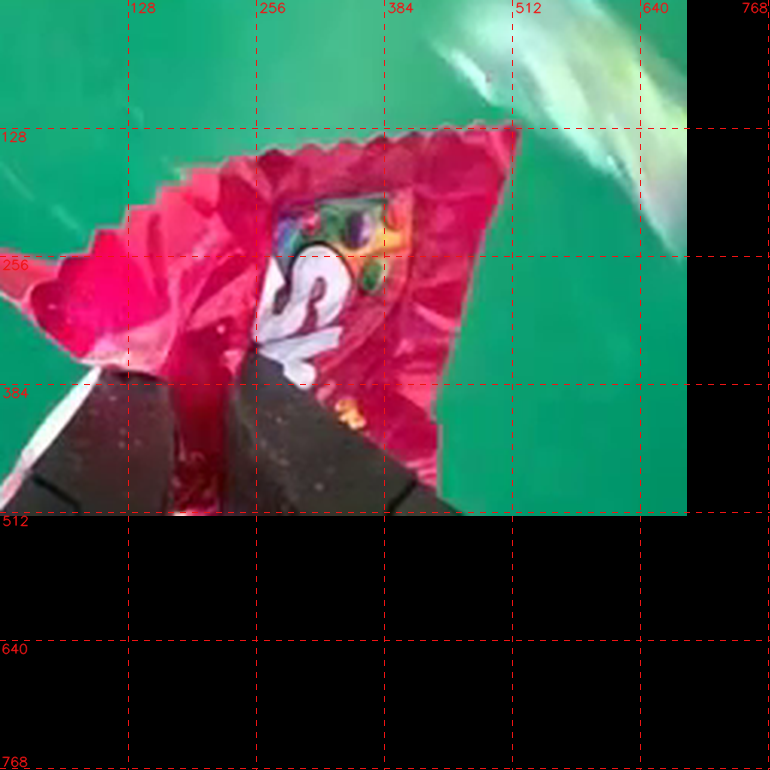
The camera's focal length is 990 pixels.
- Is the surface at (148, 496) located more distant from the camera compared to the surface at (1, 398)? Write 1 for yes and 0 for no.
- 0
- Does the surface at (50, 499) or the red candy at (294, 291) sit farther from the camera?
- the red candy at (294, 291)
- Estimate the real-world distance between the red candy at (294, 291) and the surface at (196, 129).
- 14.7 cm
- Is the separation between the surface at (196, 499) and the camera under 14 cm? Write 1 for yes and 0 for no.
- 1
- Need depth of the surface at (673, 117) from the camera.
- 27.4 cm
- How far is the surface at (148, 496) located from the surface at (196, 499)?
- 2.3 cm
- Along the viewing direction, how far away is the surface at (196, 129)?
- 24.9 cm
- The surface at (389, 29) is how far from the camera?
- 26.0 cm
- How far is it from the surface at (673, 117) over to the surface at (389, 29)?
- 7.4 cm
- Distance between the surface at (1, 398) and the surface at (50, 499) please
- 18.1 cm
